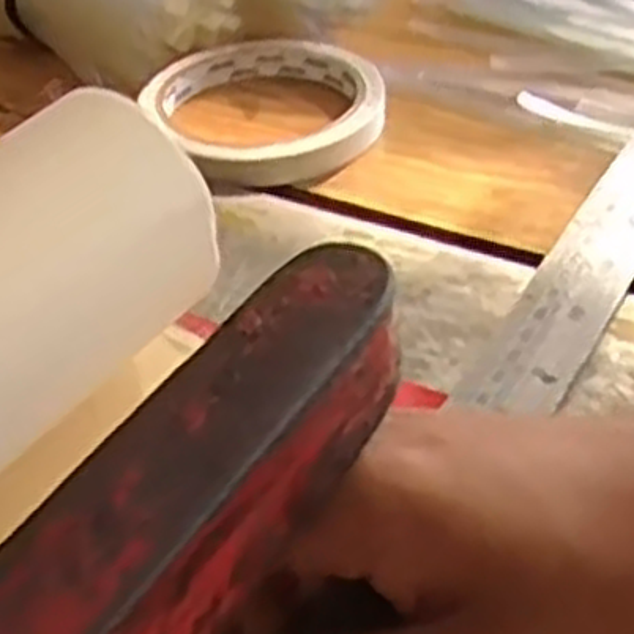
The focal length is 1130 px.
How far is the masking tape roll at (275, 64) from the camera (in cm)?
44.2
